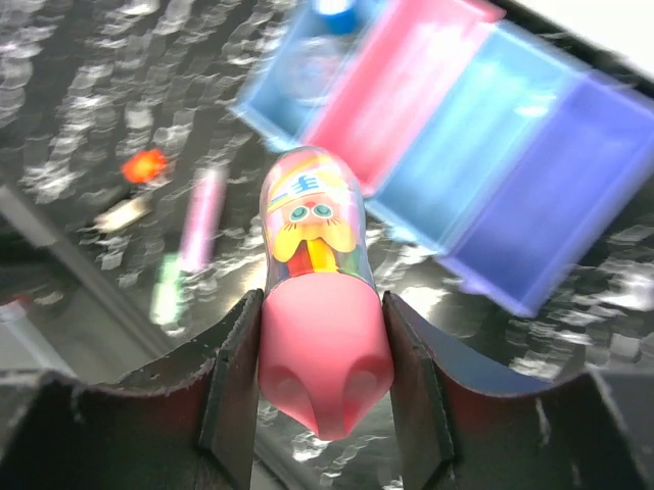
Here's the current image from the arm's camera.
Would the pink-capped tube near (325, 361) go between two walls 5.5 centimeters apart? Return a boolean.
True

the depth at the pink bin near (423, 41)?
37.7 centimeters or so.

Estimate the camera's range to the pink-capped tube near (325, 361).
Maybe 11.0 centimeters.

